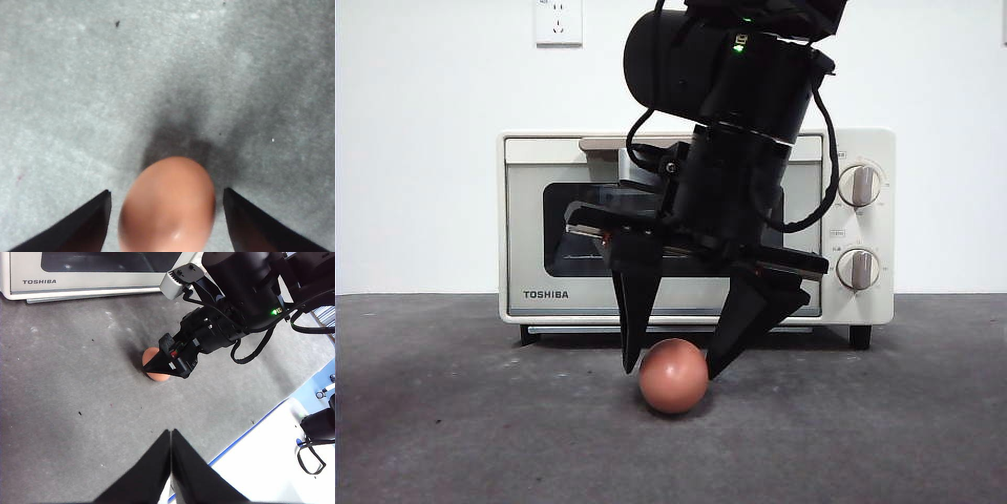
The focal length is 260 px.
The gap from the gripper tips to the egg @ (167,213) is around 1.8 cm.
